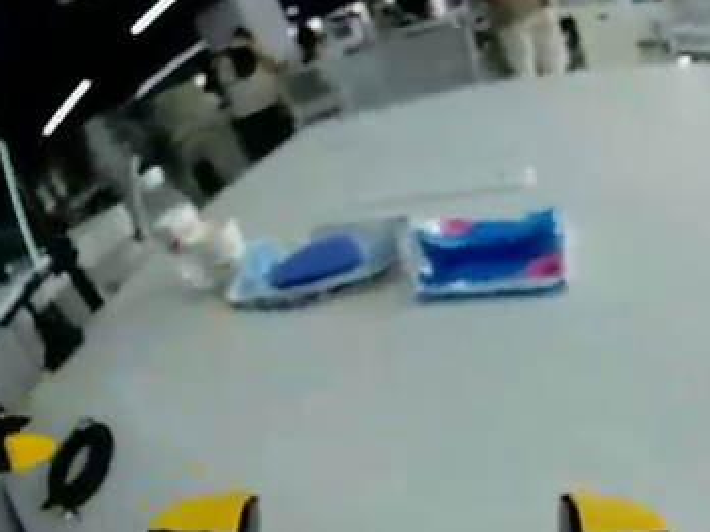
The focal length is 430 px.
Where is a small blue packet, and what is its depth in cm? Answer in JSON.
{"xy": [487, 250], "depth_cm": 35.5}
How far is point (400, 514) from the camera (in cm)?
21.9
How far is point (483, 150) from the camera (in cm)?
58.7
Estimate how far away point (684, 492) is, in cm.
16.7
